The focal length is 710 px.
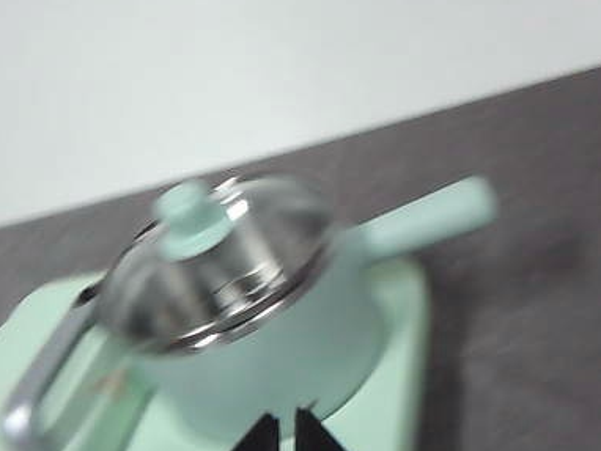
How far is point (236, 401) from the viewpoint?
0.382 metres

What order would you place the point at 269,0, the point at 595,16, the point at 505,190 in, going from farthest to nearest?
the point at 269,0
the point at 595,16
the point at 505,190

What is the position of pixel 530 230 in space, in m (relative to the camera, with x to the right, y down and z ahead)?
(0.179, 0.004, 0.557)

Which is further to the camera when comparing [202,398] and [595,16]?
[595,16]

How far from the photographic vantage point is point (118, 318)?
41.7 centimetres

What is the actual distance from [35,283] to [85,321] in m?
0.418

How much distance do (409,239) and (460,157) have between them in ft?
0.957

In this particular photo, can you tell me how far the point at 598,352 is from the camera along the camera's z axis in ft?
1.437

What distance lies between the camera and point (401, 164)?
72.0 centimetres

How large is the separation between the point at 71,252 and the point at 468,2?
53.5 cm

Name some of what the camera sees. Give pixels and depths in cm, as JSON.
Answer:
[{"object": "steamer", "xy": [263, 348], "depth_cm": 36.6}, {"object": "lid knob", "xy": [188, 211], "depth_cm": 39.7}]

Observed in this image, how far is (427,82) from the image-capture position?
0.781 meters

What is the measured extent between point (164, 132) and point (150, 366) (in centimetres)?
56.1

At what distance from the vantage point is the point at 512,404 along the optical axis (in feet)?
1.410

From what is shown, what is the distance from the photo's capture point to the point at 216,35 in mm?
807

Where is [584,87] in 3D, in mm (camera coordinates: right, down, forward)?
(273, -133, 702)

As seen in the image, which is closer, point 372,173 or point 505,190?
point 505,190

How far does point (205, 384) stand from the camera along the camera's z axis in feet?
1.233
